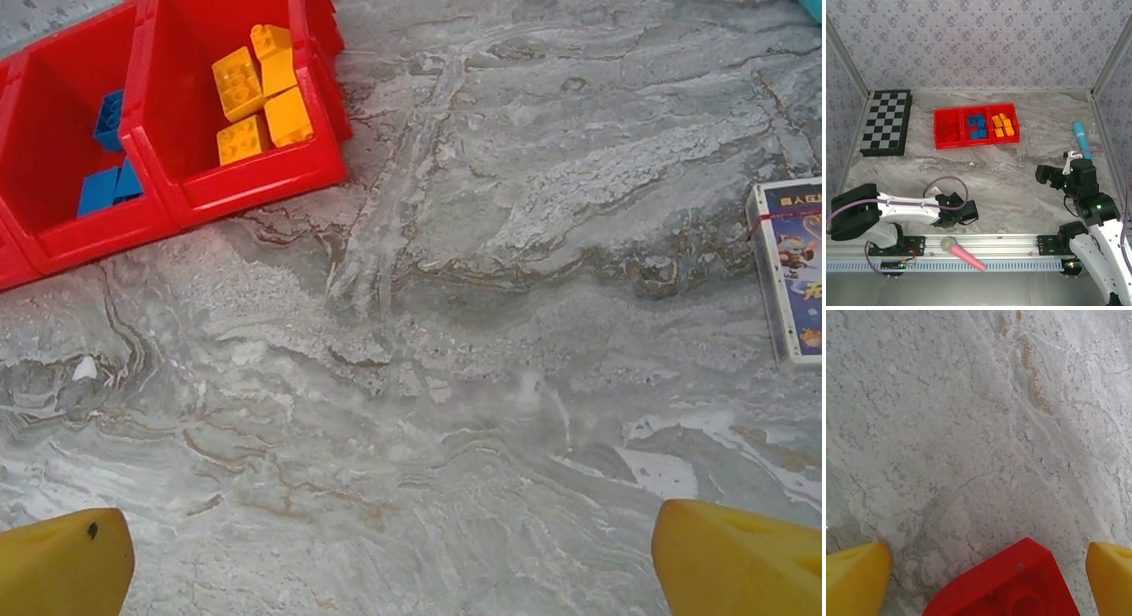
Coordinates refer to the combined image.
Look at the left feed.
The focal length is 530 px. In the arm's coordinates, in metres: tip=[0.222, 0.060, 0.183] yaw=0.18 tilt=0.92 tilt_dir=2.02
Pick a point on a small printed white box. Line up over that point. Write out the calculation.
Small printed white box: pixel (788, 270)
Where the gripper would land: (517, 556)
Error right in the picture ≈ 0.132 m
Error up in the picture ≈ 0.110 m
Picture right, in the arm's axes = (cos(yaw), sin(yaw)) = (cos(0.18), sin(0.18)) = (0.984, 0.179)
Picture up, in the arm's axes = (-sin(yaw), cos(yaw)) = (-0.179, 0.984)
Move = error right × picture right + error up × picture up = 0.132 × (0.984, 0.179) + 0.110 × (-0.179, 0.984) = (0.110, 0.132) m
Target = tip + move = (0.222, 0.060) + (0.110, 0.132) = (0.332, 0.192) m
Length of the move = √(0.110² + 0.132²) = 0.172 m
Lined up before the move (within 0.02 m)? 0.172 ≥ 0.02, so no
